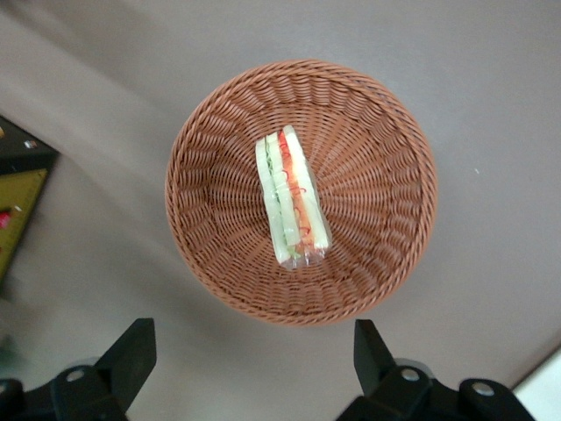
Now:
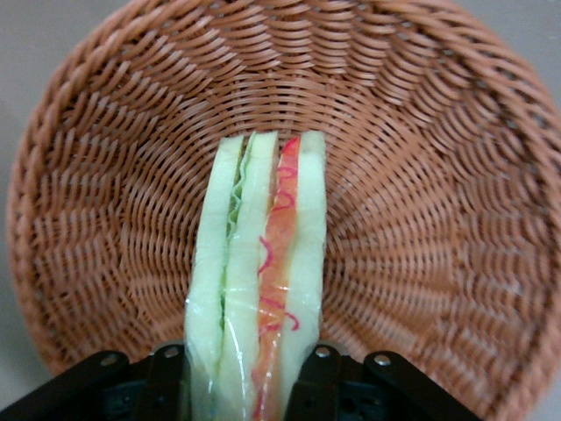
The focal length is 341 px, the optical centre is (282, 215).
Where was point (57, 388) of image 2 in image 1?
on the gripper
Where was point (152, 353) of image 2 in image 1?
on the gripper
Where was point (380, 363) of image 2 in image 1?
on the gripper
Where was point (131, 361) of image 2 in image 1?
on the gripper
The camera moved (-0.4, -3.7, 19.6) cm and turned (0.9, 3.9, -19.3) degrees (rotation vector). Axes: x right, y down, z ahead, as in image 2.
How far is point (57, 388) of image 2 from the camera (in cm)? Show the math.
Match in image 1: it moves with the camera, so can't triangulate
Depth: about 10.0 cm
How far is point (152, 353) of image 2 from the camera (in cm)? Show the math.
Match in image 1: it moves with the camera, so can't triangulate
Depth: about 12.0 cm
